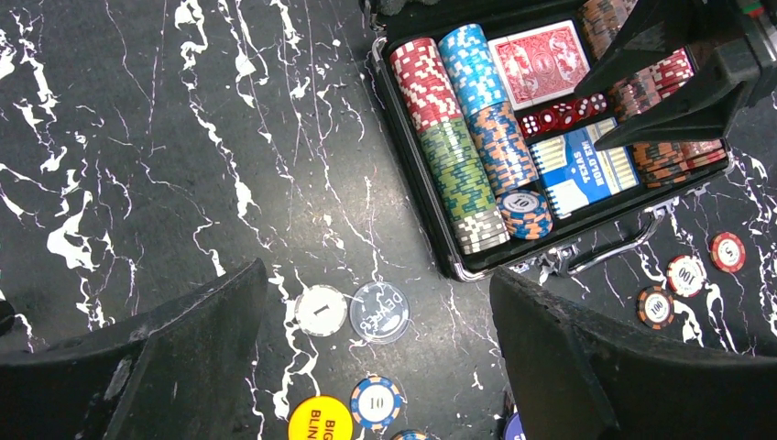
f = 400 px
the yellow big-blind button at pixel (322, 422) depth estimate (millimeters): 303
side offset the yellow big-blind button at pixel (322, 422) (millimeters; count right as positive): -43
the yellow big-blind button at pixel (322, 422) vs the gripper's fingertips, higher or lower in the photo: lower
